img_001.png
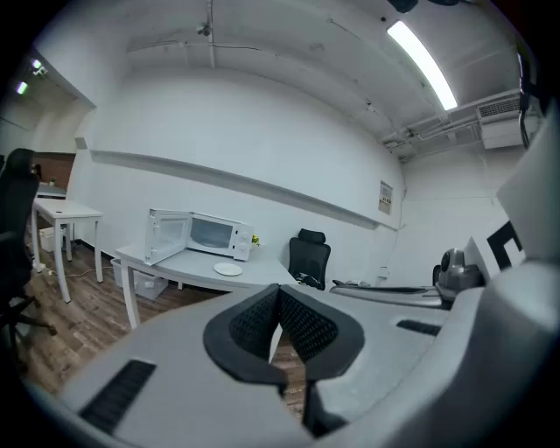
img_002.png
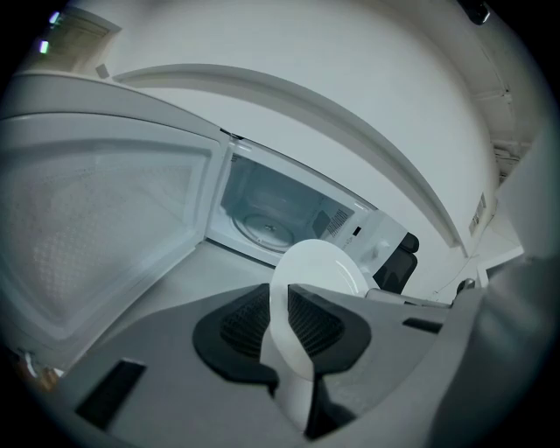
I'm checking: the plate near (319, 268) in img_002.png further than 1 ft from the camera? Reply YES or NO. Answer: NO
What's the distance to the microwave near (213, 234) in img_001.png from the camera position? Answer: 3 ft
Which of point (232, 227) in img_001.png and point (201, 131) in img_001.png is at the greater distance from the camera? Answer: point (201, 131) in img_001.png
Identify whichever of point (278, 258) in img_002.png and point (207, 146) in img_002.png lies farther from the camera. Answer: point (278, 258) in img_002.png
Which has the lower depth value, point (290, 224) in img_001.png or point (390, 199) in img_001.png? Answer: point (290, 224) in img_001.png
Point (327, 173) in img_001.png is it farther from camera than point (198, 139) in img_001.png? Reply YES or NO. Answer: YES
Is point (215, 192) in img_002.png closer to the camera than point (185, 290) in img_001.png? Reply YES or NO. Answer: YES
